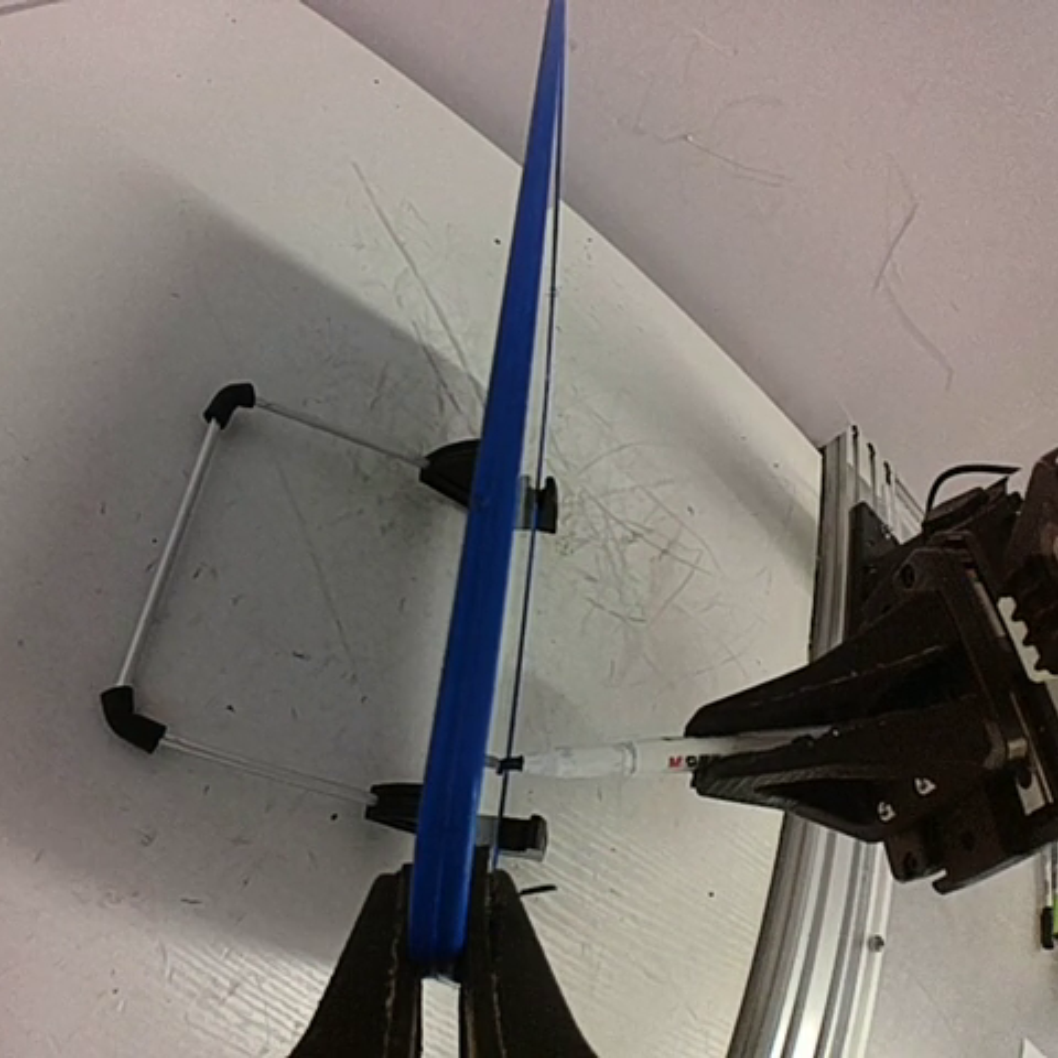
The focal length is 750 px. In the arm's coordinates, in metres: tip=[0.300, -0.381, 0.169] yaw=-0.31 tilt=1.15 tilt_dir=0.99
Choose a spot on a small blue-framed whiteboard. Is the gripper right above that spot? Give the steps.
Small blue-framed whiteboard: at (479, 688)
Going straight down, the gripper lands at: (193, 932)
Offset right in the image ≈ -0.014 m (measured in the arm's xy plane; from this camera angle, the point appears right of the landing spot)
Offset up in the image ≈ 0.018 m
Image right, in the arm's axes = (cos(yaw), sin(yaw)) = (cos(-0.31), sin(-0.31)) = (0.952, -0.305)
Image up, in the arm's axes = (-sin(yaw), cos(yaw)) = (0.305, 0.952)
Move = offset right × image right + offset up × image up = -0.014 × (0.952, -0.305) + 0.018 × (0.305, 0.952) = (-0.008, 0.021) m
Target = tip + move = (0.300, -0.381) + (-0.008, 0.021) = (0.292, -0.360) m
Distance to move = √((-0.008)² + 0.021²) = 0.022 m
Lined up (within 0.02 m)? 0.022 ≥ 0.02, so no
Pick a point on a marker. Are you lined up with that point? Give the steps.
Marker: at (679, 754)
Going straight down, the gripper lands at: (193, 932)
Offset right in the image ≈ 0.092 m
Offset up in the image ≈ 0.044 m
Image right, in the arm's axes = (cos(yaw), sin(yaw)) = (cos(-0.31), sin(-0.31)) = (0.952, -0.305)
Image up, in the arm's axes = (-sin(yaw), cos(yaw)) = (0.305, 0.952)
Move = offset right × image right + offset up × image up = 0.092 × (0.952, -0.305) + 0.044 × (0.305, 0.952) = (0.101, 0.014) m
Target = tip + move = (0.300, -0.381) + (0.101, 0.014) = (0.401, -0.367) m
Distance to move = √(0.101² + 0.014²) = 0.102 m
Lined up (within 0.02 m)? 0.102 ≥ 0.02, so no
